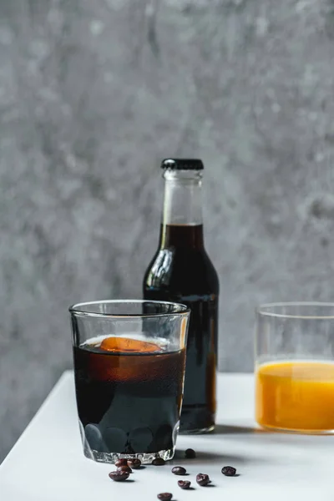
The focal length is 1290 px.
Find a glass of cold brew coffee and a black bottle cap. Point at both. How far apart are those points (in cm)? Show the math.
Glass of cold brew coffee: at (129, 377), depth ≈ 89.2 cm
Black bottle cap: at (182, 164), depth ≈ 97.0 cm
Offset in the image plane ≈ 15.6 cm
Depth offset = 97.0 − 89.2 = 7.8 cm
Straight-line distance = √(offset in the image plane² + depth offset²) = √(15.6² + 7.8²) = 17.4 cm
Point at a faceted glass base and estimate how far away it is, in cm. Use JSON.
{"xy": [118, 456], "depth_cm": 89.8}
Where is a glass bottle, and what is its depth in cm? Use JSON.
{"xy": [188, 286], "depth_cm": 98.0}
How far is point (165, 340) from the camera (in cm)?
91.4
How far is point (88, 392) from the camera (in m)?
0.91
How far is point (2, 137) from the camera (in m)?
1.24
